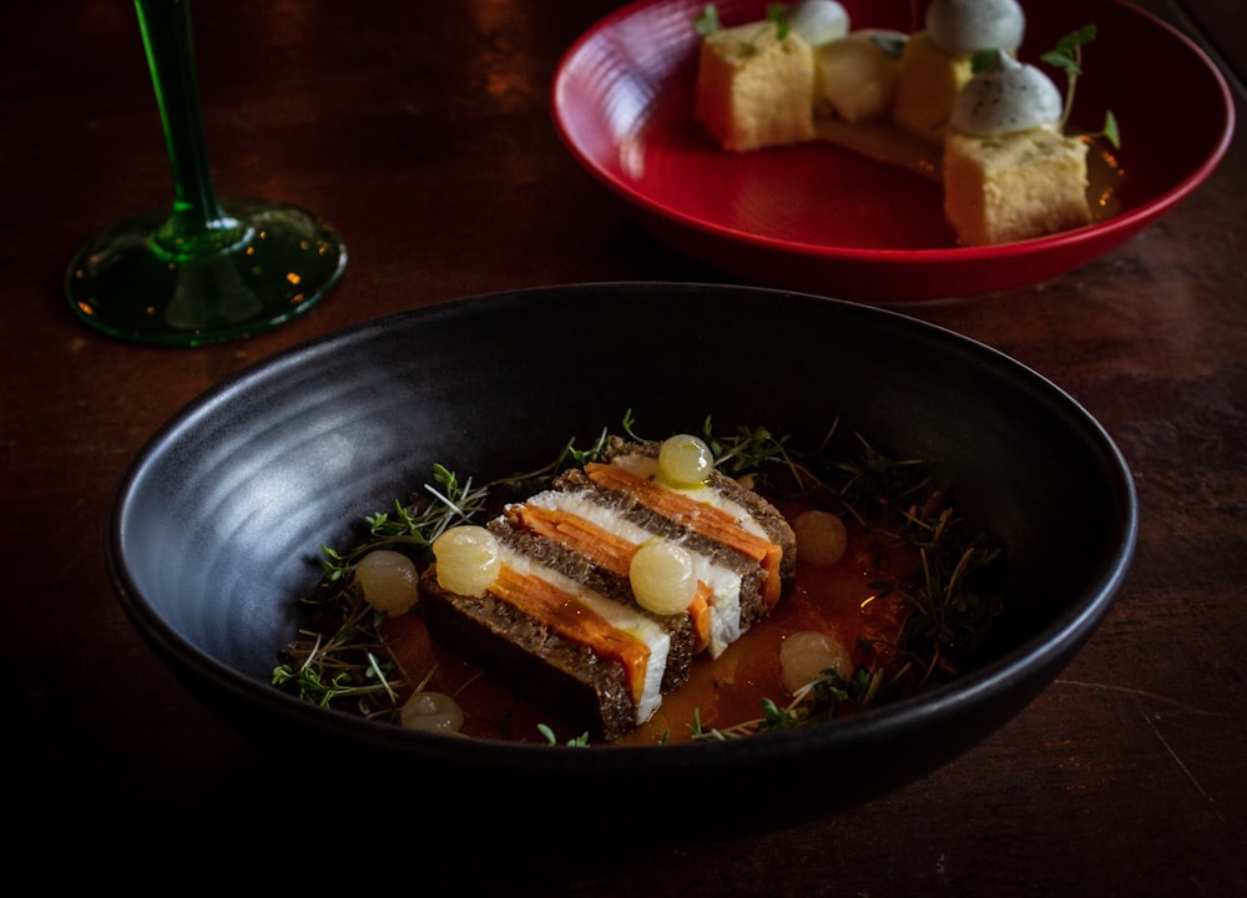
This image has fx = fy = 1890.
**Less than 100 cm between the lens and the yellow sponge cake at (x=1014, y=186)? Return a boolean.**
true

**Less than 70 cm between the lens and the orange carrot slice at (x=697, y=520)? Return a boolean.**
true

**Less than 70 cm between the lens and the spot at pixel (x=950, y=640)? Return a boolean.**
true

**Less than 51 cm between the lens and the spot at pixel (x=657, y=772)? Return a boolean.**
true

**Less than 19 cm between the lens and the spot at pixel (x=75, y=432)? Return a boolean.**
false

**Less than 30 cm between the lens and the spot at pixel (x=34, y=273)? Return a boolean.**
false

